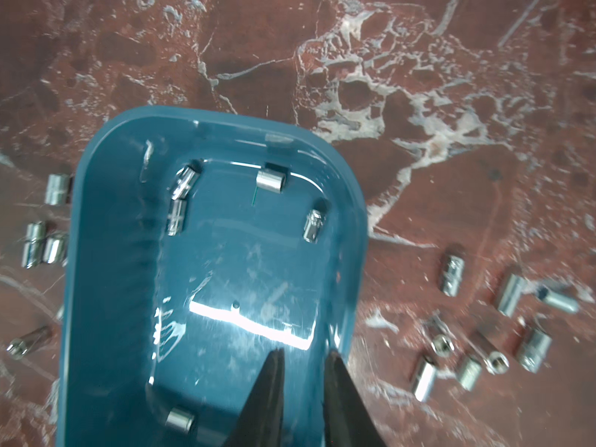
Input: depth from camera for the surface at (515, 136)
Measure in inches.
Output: Roughly 6.6 inches from the viewpoint.
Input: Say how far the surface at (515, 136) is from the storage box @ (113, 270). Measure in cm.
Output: Estimated: 28.7 centimetres.
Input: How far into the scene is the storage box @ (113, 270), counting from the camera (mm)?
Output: About 172 millimetres from the camera.
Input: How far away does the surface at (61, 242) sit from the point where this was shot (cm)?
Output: 21.7 centimetres, roughly.
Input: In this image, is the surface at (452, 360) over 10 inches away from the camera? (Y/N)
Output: N
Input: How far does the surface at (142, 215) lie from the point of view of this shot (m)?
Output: 0.187 metres.
